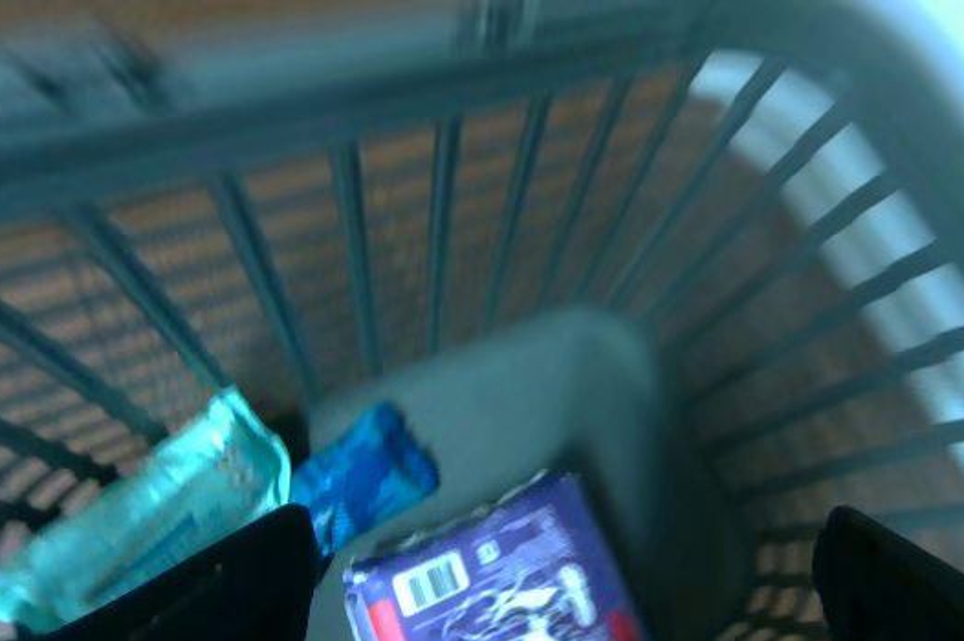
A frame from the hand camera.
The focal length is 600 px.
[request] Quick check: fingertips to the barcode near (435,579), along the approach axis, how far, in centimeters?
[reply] Approx. 13.5 centimeters.
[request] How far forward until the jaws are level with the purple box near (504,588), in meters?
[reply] Something like 0.136 meters.
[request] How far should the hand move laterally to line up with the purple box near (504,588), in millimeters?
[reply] Best guess: 28 millimeters left.
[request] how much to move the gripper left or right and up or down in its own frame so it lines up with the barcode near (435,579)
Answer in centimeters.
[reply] The gripper should go 6.2 centimeters left and 16.4 centimeters down.
